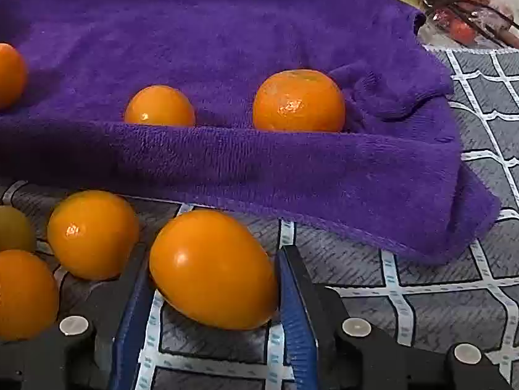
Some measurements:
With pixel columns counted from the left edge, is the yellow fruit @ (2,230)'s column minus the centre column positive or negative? Negative
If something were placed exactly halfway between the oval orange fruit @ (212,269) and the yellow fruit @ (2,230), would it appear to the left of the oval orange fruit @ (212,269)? Yes
